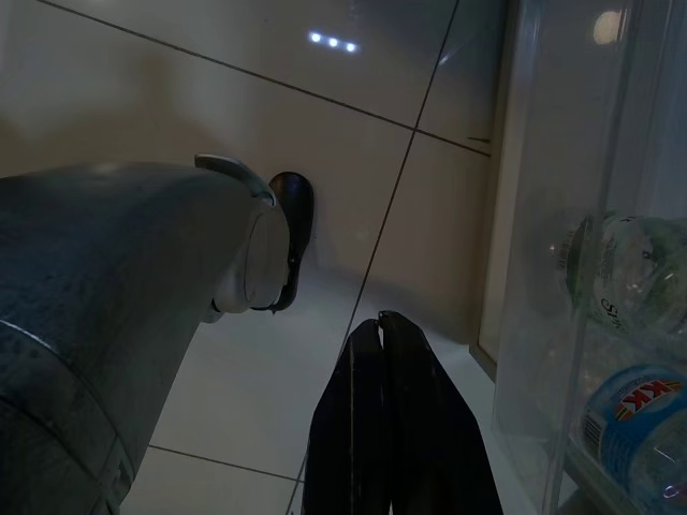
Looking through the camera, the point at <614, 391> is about 22.1 centimetres away.
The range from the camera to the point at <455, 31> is 60.2 centimetres.
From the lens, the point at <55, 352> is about 9.3 centimetres away.
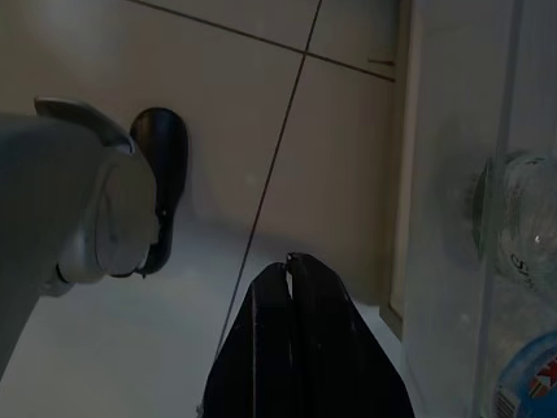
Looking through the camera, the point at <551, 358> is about 23.3 centimetres away.
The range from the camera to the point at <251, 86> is 63.1 centimetres.
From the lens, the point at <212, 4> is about 60.5 centimetres away.
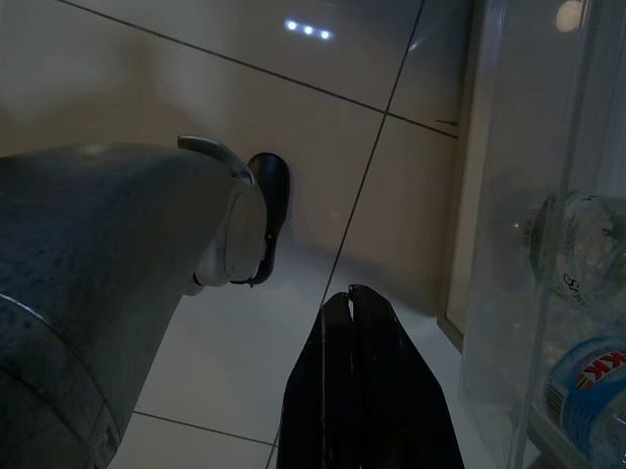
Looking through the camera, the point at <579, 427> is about 20.5 centimetres away.
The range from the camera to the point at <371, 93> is 61.4 centimetres.
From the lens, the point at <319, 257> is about 66.3 centimetres away.
